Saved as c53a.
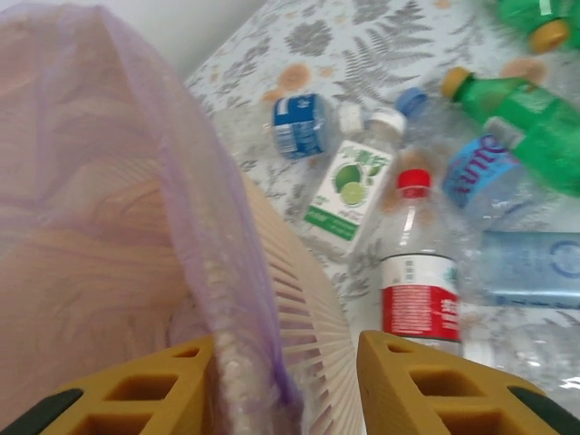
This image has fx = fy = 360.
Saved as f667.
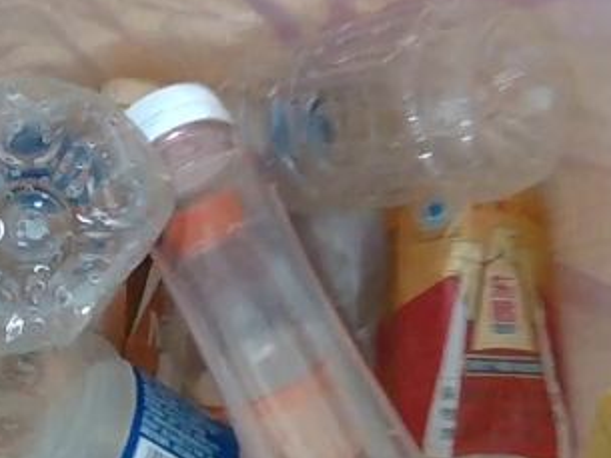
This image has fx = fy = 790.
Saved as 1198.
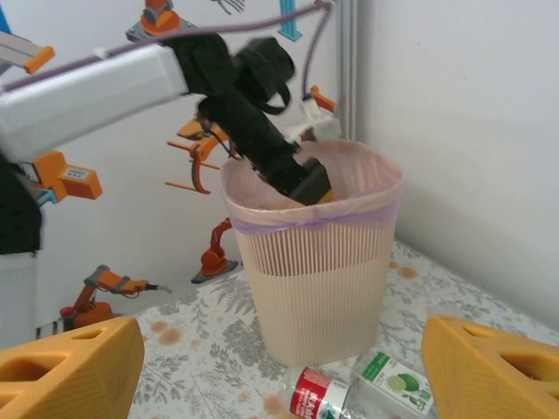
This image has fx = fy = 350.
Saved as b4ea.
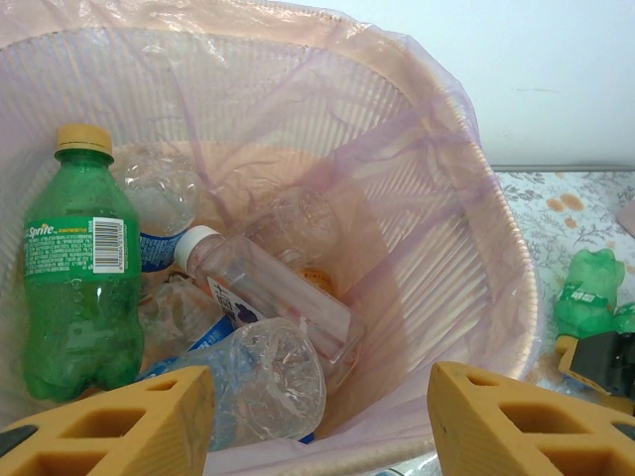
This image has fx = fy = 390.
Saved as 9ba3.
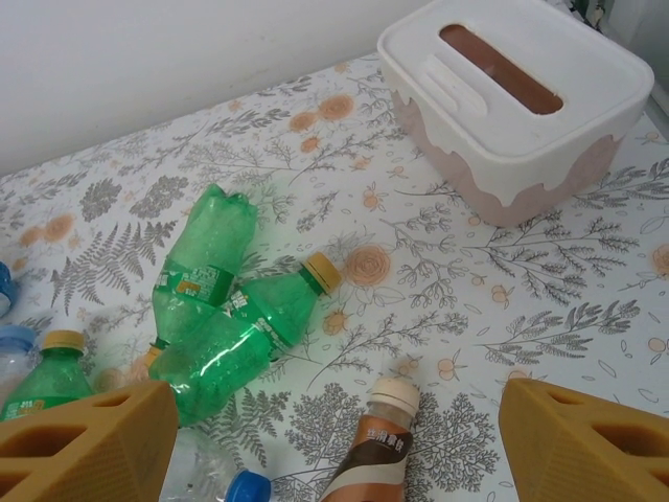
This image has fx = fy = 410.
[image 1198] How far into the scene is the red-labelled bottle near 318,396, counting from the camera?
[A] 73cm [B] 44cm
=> B
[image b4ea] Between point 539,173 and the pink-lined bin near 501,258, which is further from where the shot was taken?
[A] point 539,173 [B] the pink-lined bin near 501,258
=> A
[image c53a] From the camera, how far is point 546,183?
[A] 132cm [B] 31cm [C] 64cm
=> B
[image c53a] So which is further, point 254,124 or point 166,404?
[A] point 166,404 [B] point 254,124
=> B
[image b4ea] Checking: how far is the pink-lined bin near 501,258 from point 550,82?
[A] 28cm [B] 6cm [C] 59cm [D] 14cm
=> C
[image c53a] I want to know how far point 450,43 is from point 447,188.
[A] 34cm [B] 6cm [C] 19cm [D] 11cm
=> C
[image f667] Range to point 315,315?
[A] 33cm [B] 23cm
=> B
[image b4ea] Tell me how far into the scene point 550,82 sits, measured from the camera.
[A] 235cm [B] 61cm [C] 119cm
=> B
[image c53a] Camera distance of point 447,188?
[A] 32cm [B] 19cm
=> A
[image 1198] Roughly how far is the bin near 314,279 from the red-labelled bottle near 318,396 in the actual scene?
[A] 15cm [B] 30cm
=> A
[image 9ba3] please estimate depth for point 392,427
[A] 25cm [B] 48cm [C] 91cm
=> A
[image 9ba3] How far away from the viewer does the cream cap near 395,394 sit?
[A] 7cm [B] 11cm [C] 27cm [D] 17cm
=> C
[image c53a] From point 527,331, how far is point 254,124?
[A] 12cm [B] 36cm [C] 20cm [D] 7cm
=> B
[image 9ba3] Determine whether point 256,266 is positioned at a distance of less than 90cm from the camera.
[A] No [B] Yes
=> B
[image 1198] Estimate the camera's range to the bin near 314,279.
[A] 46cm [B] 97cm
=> A
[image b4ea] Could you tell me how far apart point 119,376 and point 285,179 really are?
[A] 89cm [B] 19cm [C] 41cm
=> B
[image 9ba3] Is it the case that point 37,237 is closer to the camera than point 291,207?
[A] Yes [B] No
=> B
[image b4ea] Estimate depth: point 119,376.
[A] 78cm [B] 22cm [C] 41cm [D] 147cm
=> B
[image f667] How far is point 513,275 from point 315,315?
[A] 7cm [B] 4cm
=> A
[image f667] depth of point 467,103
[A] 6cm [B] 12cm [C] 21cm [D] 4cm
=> C
